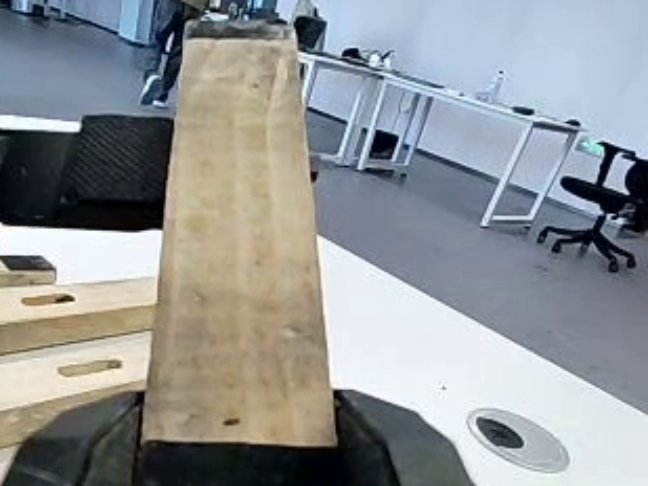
Q1. How much further from the camera does the spot at (120, 311) appear to be than the spot at (170, 204) in millimetres? Just the number.
A1. 184

Q2. From the camera, how far is the wooden bar at (238, 227) in millimetres? Just the number.
A2. 127

Q3. Is the spot at (252, 369) or is the spot at (175, 156) the farther one from the camera?
A3. spot at (175, 156)

Q4. How far back is the spot at (116, 158) relative to the spot at (338, 407), as seen by the camera in millimetres? Just the number.
A4. 56

